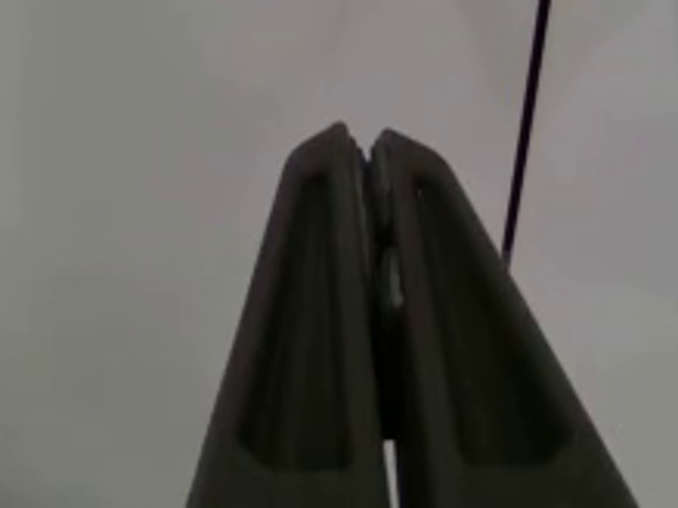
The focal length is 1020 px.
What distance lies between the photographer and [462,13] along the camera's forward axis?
385 millimetres

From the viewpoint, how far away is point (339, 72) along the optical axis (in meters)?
0.41

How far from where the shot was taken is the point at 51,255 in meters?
0.53

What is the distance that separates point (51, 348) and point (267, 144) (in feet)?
0.73

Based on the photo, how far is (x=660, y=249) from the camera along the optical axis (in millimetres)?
443

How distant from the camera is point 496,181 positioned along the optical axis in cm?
43.6

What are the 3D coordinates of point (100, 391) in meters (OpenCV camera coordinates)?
(-0.145, 0.083, 0.605)

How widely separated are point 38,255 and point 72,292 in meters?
0.03

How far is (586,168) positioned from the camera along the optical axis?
42.3 centimetres

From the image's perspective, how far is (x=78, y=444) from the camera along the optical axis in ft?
2.13

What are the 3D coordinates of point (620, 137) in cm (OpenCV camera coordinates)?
(11.5, -4.8, 41.0)

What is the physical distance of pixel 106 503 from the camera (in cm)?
69.0

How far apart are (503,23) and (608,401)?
21.9 cm

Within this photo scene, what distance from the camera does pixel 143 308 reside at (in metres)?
0.54

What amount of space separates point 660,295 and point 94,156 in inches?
10.74

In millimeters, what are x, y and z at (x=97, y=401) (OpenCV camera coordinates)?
(-149, 90, 611)
